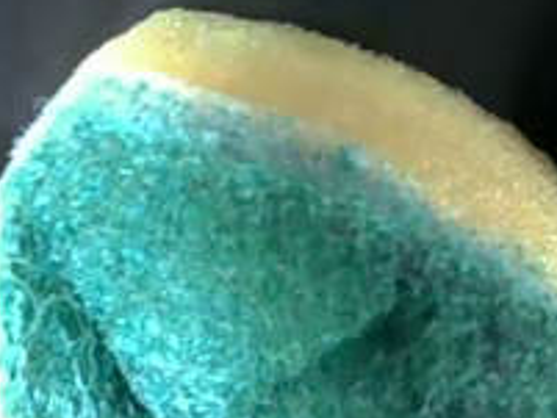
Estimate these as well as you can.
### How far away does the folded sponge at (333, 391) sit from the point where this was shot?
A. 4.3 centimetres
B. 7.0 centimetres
B

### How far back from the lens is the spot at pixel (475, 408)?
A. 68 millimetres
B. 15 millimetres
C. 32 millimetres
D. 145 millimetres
A

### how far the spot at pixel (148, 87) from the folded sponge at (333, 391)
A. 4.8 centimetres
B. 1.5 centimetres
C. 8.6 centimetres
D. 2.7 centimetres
D

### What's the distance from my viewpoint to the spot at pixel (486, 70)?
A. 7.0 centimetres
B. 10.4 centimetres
B

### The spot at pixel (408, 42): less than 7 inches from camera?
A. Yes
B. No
A

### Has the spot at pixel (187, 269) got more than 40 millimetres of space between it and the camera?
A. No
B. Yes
B

